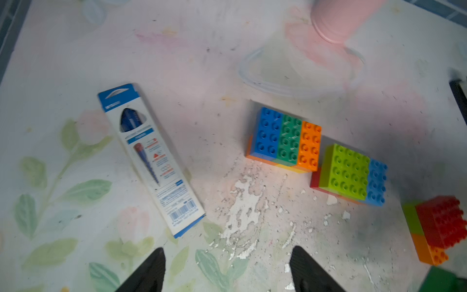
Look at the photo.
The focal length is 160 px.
**Question:** If you removed whichever of the orange brick at (x=310, y=138) or the lime brick at (x=409, y=210) is further right in the image, which would remain?
**Answer:** the orange brick

**Question:** To shrink the gap between the lime brick at (x=409, y=210) and the orange brick at (x=310, y=138), which way in the picture should the lime brick at (x=409, y=210) be slid, left or right?
**Answer:** left

